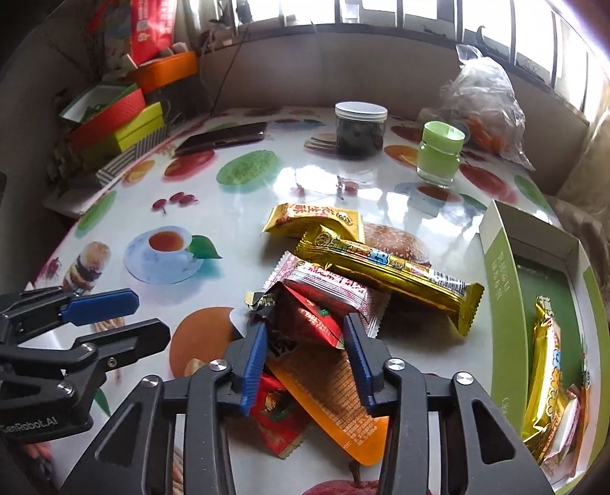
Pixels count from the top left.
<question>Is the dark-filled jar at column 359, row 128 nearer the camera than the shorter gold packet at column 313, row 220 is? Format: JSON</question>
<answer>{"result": false}</answer>
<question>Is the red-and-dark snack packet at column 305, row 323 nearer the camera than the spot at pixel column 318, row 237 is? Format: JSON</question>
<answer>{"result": true}</answer>
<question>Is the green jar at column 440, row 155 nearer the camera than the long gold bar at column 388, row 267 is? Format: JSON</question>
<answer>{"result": false}</answer>
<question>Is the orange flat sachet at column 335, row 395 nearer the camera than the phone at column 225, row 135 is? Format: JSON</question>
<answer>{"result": true}</answer>
